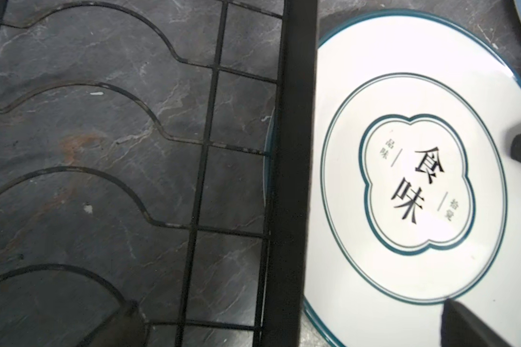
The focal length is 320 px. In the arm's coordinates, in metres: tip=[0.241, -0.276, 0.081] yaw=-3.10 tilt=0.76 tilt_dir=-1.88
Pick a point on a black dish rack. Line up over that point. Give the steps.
Black dish rack: pixel (286, 325)
Spot straight below the gripper: (282, 310)
Offset right in the image ≈ 0.002 m
Offset up in the image ≈ -0.005 m
Image right, in the arm's axes = (cos(yaw), sin(yaw)) = (cos(-3.10), sin(-3.10)) = (-0.999, -0.042)
Image up, in the arm's axes = (-sin(yaw), cos(yaw)) = (0.042, -0.999)
Move = offset right · image right + offset up · image up = 0.002 · (-0.999, -0.042) + (-0.005) · (0.042, -0.999) = (-0.002, 0.005) m
New position = tip + move = (0.241, -0.276) + (-0.002, 0.005) = (0.239, -0.271) m
Length of the move = √((-0.002)² + 0.005²) = 0.005 m
Lined up before the move (within 0.02 m)? 0.005 < 0.02, so yes
